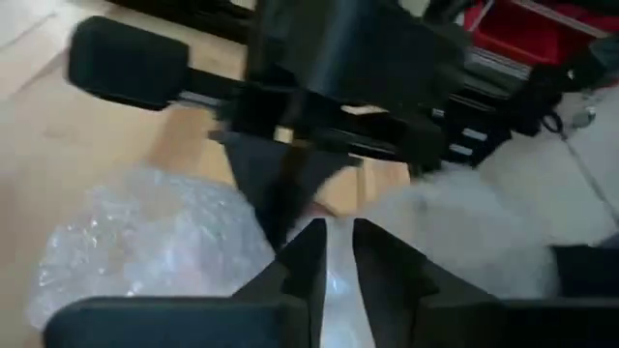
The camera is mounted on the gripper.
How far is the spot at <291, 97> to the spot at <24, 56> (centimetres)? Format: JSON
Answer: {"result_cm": 34.8}
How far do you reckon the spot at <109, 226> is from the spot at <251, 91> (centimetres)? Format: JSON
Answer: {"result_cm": 18.0}
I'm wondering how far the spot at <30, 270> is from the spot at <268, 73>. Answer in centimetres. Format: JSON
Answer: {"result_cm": 21.9}
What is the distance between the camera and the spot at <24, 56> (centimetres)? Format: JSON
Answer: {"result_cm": 32.5}
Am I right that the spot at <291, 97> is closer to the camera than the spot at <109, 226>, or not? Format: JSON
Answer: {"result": true}
